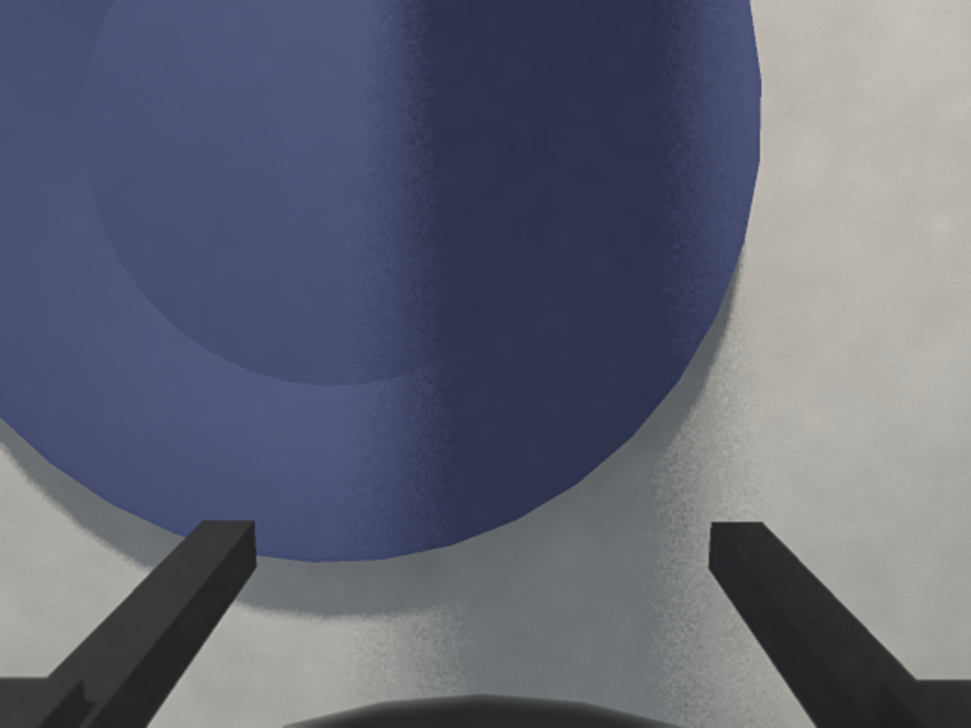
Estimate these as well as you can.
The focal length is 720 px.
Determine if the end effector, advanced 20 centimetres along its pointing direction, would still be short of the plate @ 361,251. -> no
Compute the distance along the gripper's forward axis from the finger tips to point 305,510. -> 5.8 centimetres
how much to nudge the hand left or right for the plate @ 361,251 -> 3.6 centimetres left
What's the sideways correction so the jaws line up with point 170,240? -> 9.3 centimetres left
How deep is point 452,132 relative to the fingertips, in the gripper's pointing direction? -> 6.6 centimetres
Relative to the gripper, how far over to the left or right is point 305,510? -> 5.4 centimetres left
